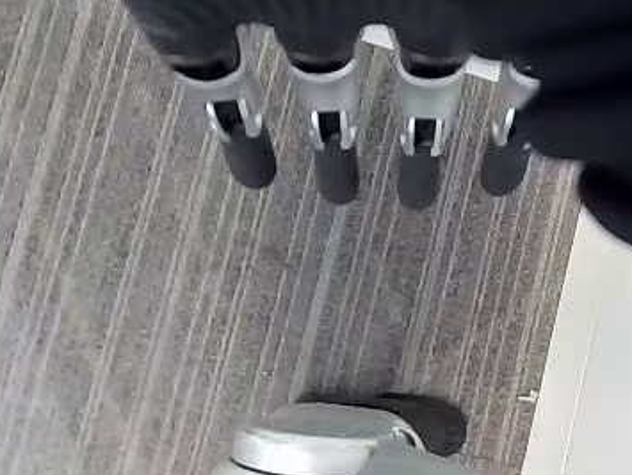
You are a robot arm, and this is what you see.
What's the z-distance of the surface at (x=520, y=402) from the camera? Tell me briefly. Looks like 57.3 cm.
please estimate depth for the surface at (x=499, y=297)
Tell me briefly. That's 58.0 cm.
Less than 31 cm between the lens and the surface at (x=66, y=79)? no
Is the surface at (x=581, y=178) nearer to the camera than the surface at (x=4, y=217), or the other way round? Tell me briefly. The nearer one is the surface at (x=581, y=178).
Depth reading at the surface at (x=186, y=249)? Tell me briefly. 60.4 cm, roughly.
Where along the depth axis is the surface at (x=43, y=269), counting from the camera? Tell me briefly. I'd estimate 61.2 cm.
